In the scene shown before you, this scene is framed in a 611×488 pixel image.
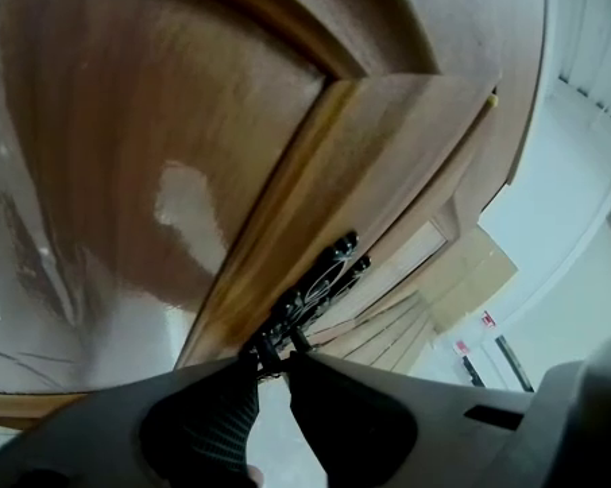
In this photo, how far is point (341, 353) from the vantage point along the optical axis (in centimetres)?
71.3

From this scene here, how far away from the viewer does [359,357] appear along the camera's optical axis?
753 mm

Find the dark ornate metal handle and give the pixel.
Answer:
[314,293]

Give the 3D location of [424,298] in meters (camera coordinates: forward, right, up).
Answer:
(1.911, 1.198, -0.527)

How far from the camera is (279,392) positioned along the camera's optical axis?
1.851ft

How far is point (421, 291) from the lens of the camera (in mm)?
1949

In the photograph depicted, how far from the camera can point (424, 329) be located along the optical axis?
4.623 ft

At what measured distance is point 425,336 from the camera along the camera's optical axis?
1344 millimetres

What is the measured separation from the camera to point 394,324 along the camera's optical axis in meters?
1.135

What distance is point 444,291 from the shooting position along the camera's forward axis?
183.8cm
